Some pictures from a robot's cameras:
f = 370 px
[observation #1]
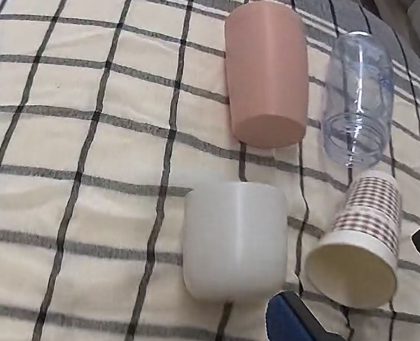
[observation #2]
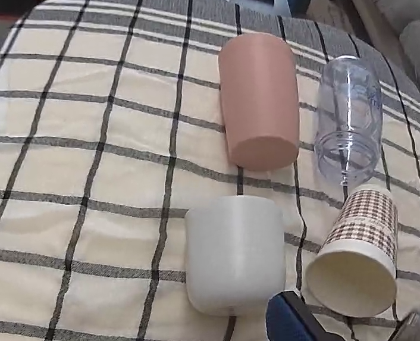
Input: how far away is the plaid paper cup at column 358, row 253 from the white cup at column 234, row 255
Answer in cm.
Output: roughly 8.9 cm
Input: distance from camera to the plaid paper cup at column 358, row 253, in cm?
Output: roughly 23.1 cm
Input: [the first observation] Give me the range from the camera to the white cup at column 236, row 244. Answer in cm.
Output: roughly 20.7 cm
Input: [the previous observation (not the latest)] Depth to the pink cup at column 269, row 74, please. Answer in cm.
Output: roughly 26.8 cm
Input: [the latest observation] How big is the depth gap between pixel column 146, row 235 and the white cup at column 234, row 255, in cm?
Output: roughly 4.6 cm
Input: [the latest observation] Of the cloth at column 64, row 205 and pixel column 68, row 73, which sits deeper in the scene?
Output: pixel column 68, row 73
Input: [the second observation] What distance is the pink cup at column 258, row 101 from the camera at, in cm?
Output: roughly 28.9 cm
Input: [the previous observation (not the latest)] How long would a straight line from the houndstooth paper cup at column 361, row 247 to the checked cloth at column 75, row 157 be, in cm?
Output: roughly 20.8 cm
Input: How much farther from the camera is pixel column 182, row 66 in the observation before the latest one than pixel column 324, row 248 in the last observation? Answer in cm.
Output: 6.4 cm
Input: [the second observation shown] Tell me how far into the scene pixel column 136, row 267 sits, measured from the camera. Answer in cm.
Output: roughly 24.7 cm
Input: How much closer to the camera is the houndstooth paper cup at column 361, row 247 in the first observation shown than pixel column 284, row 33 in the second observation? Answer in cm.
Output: 23.2 cm
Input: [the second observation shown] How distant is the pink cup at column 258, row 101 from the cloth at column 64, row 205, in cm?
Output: roughly 17.2 cm
